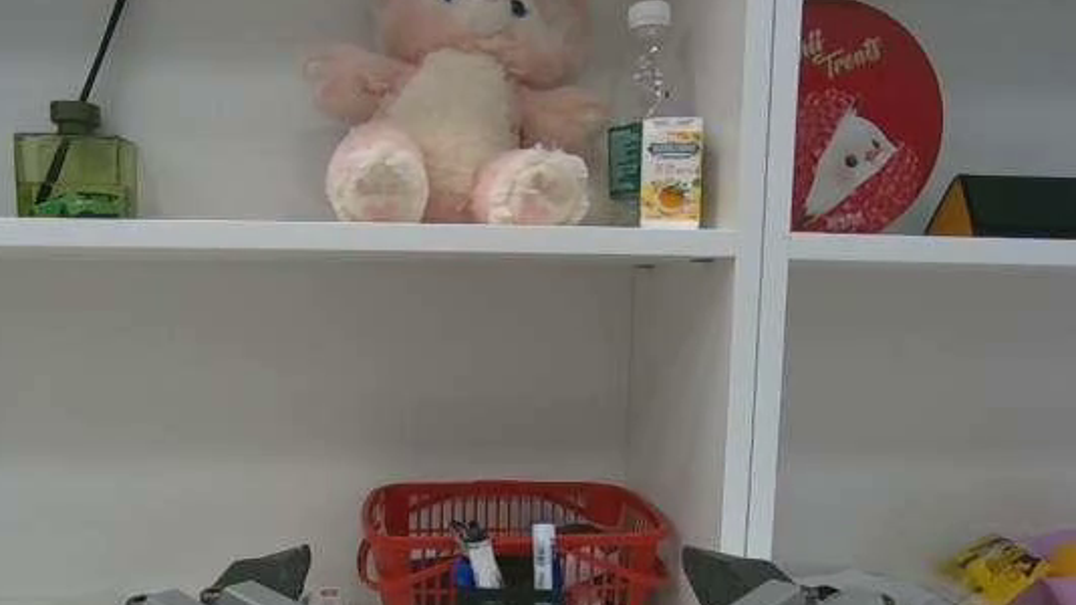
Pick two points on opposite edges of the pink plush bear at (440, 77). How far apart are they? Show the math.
Actual span ≈ 22.1 cm
Opposite edges: (309, 75), (569, 79)
Span in pixels = √((569 - 309)² + (79 - 75)²) = 260 px
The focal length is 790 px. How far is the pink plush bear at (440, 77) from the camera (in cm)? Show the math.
Depth = focal length × actual span / span in pixels = 790 × 22.1 / 260 = 67.2 cm
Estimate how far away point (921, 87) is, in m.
0.690
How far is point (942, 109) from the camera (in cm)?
69.4
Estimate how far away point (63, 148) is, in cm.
67.9
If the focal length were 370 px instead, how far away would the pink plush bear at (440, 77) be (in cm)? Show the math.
Depth = focal length × actual span / span in pixels = 370 × 22.1 / 260 = 31.5 cm
